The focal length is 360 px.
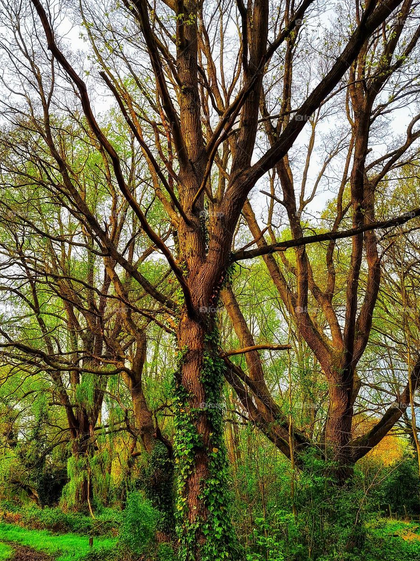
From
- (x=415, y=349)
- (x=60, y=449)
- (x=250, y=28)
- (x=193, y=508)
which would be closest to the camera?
(x=193, y=508)

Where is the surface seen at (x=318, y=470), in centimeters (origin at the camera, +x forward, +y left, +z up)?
(598, -177, -311)

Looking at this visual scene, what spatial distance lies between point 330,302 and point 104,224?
5285mm

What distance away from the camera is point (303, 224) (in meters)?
7.13

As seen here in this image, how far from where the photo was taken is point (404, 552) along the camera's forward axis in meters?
6.22

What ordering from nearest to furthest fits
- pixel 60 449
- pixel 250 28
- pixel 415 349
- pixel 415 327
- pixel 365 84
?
pixel 250 28 → pixel 365 84 → pixel 415 349 → pixel 415 327 → pixel 60 449

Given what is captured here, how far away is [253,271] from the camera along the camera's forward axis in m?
12.1

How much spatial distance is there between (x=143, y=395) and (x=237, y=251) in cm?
482

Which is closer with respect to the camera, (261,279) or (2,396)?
(2,396)

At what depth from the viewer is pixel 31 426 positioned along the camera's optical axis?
10981 millimetres

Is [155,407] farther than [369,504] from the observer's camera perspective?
Yes

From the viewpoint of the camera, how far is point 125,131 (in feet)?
28.7

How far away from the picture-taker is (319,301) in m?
7.72

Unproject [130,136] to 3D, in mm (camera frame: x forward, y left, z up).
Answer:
(8786, 1920, 3486)

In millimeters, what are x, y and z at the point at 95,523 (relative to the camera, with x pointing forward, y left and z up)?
(8882, 2812, -5987)

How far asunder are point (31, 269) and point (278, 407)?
481 centimetres

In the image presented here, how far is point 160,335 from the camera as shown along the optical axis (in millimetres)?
10957

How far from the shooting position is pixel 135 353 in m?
8.28

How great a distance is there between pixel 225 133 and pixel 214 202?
149 cm

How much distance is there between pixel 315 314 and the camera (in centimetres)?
1088

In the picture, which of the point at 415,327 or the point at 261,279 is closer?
the point at 415,327

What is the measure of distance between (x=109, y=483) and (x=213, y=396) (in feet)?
23.9

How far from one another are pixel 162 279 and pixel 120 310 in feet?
5.41
